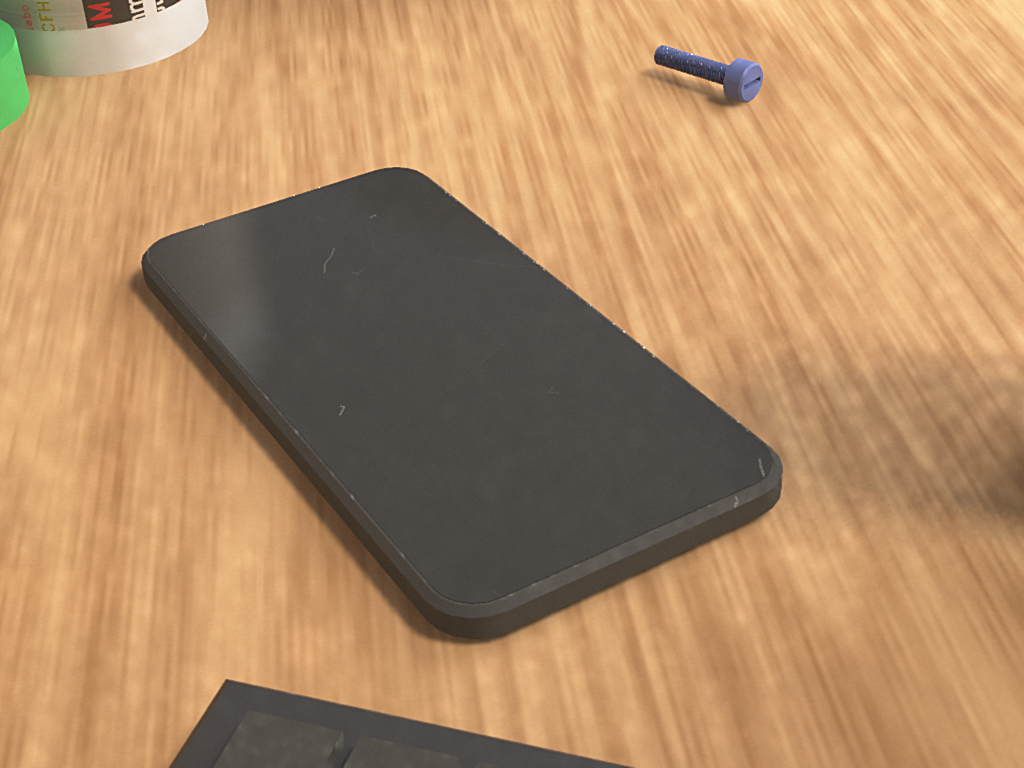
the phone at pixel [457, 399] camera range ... 33.4 cm
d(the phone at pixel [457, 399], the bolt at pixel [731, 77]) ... 16.6 cm
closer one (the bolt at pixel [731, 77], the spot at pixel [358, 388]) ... The spot at pixel [358, 388]
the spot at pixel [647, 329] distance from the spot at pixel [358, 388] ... 7.0 cm
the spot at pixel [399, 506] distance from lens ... 30.6 cm
